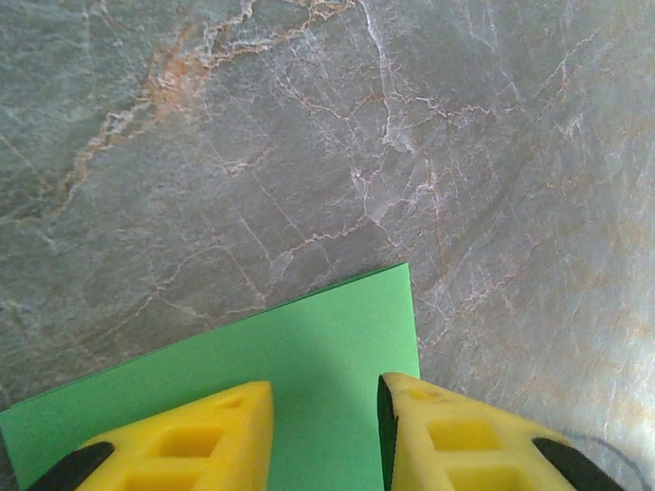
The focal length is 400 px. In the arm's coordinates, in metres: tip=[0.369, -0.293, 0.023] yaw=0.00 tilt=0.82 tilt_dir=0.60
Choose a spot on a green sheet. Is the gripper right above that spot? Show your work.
Green sheet: pixel (323, 347)
Spot straight below the gripper: (303, 384)
Error right in the image ≈ 0.007 m
Error up in the image ≈ 0.009 m
Image right, in the arm's axes = (cos(yaw), sin(yaw)) = (cos(0.00), sin(0.00)) = (1.000, 0.000)
Image up, in the arm's axes = (-sin(yaw), cos(yaw)) = (0.000, 1.000)
Move = error right × image right + error up × image up = 0.007 × (1.000, 0.000) + 0.009 × (0.000, 1.000) = (0.007, 0.009) m
Goal = tip + move = (0.369, -0.293) + (0.007, 0.009) = (0.376, -0.284) m
Length of the move = √(0.007² + 0.009²) = 0.011 m
Lined up (within 0.02 m)? 0.011 < 0.02, so yes
